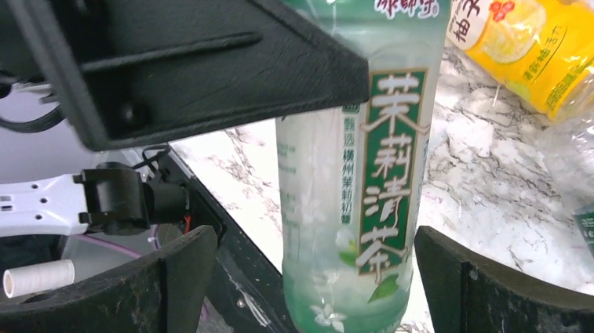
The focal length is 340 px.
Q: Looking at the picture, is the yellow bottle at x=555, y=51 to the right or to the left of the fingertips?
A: right
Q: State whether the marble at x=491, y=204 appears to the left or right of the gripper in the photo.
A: right
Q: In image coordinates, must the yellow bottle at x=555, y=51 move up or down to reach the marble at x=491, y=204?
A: down
